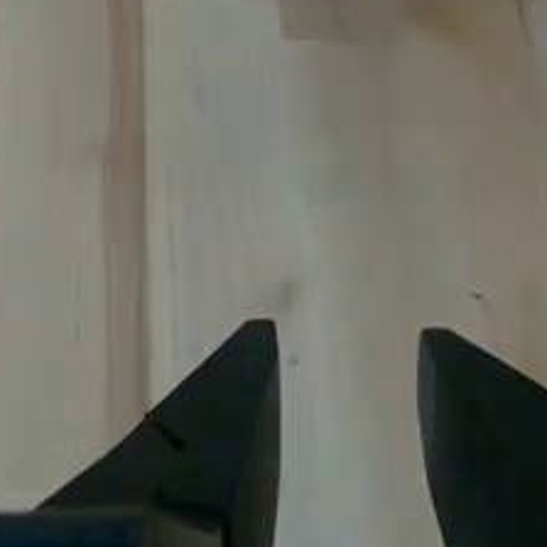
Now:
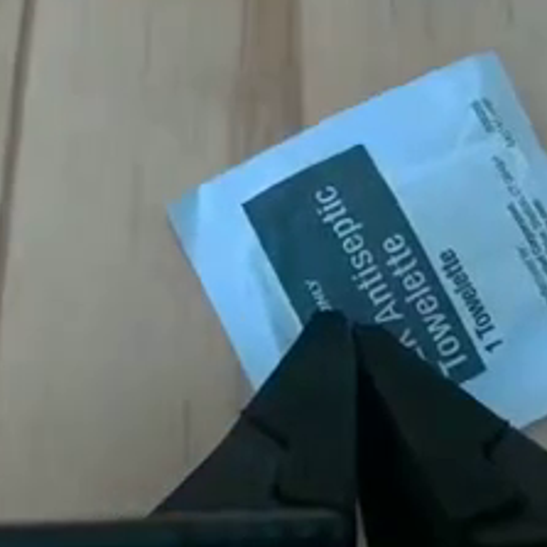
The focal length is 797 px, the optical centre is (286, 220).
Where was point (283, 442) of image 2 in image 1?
on the gripper
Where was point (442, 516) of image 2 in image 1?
on the gripper
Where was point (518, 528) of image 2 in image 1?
on the gripper
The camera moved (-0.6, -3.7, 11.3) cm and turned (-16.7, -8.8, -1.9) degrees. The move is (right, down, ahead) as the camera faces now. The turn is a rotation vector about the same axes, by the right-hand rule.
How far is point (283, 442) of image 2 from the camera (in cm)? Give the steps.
Same point in image 1: it moves with the camera, so can't triangulate
Depth by eye ~ 7.2 cm
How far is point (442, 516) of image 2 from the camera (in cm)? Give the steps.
Same point in image 1: it moves with the camera, so can't triangulate
Depth by eye ~ 6.4 cm
